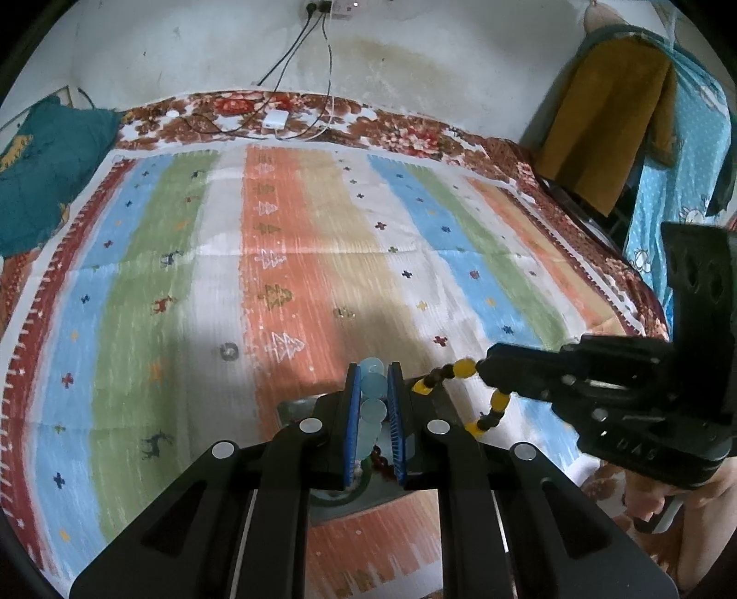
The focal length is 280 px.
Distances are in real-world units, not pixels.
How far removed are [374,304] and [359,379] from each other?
0.835 ft

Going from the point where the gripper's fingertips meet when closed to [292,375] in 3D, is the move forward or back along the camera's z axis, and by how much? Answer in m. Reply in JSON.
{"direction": "forward", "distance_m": 0.134}

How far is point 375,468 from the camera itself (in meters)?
0.226

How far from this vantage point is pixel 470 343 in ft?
1.174

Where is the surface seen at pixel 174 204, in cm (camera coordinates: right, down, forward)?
(-33.8, -16.9, 37.1)

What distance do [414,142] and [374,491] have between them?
977 mm

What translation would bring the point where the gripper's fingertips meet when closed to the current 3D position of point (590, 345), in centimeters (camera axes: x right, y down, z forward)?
(13.0, -1.0, 0.1)

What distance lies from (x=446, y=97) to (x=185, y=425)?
1290mm

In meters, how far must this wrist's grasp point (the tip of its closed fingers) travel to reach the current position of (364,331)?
0.198

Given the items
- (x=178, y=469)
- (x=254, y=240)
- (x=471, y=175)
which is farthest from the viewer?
(x=471, y=175)

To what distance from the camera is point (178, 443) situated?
0.177m

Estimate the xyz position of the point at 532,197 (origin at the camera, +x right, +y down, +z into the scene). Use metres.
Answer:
(0.645, -0.434, 0.961)

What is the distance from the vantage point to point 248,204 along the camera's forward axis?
1.389 ft

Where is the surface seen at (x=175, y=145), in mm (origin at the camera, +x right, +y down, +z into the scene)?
(-502, -403, 502)

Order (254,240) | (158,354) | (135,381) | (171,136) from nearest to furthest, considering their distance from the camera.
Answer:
1. (135,381)
2. (158,354)
3. (254,240)
4. (171,136)

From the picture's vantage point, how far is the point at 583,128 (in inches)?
31.78

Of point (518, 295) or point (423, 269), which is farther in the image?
point (518, 295)

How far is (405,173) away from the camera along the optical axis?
684mm

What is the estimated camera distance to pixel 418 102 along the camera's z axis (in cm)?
91.2

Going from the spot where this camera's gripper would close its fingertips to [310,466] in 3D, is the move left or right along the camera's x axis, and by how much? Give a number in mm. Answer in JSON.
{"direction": "left", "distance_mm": 17}

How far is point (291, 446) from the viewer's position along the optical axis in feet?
0.222

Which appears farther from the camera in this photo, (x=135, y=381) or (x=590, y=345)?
(x=135, y=381)

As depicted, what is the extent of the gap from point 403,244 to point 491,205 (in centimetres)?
44.7

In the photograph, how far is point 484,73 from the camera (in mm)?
833

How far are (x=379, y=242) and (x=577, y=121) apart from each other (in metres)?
1.192

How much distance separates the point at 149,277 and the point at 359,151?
622 mm

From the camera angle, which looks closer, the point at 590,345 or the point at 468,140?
the point at 590,345
